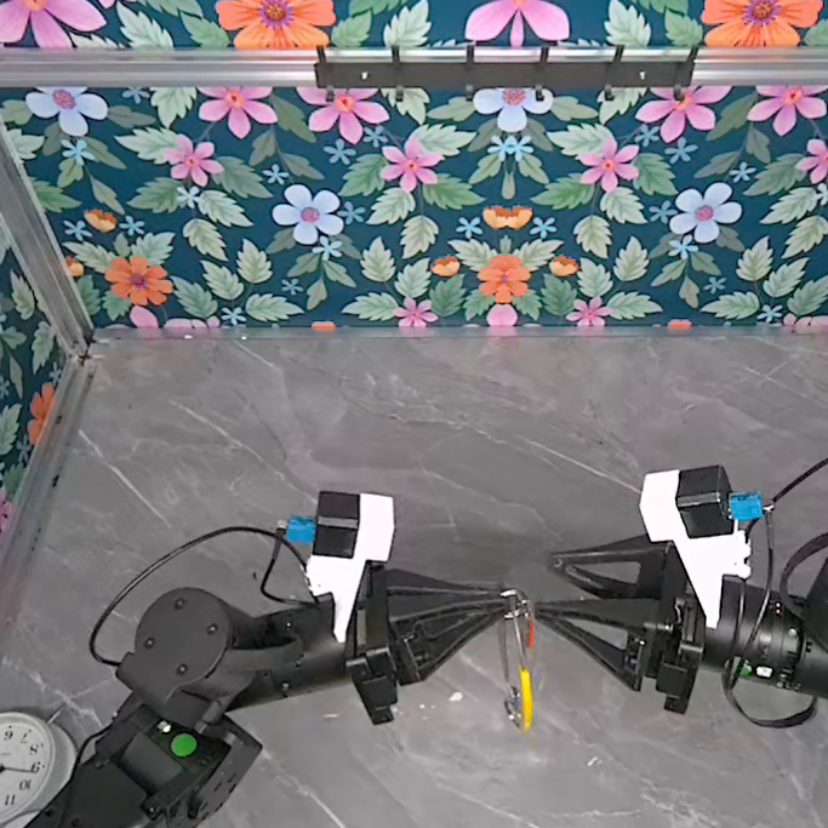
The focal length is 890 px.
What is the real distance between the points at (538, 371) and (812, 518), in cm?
39.0
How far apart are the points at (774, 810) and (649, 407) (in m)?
0.499
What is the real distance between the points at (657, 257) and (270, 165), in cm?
50.5
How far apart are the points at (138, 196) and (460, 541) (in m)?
0.579
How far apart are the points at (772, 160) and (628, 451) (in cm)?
39.0
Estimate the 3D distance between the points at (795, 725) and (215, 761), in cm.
37.2
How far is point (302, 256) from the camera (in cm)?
117.1
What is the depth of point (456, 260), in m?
1.178
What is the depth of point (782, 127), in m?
1.035
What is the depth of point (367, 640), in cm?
53.9
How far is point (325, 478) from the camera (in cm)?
109.2
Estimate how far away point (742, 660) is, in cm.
52.4
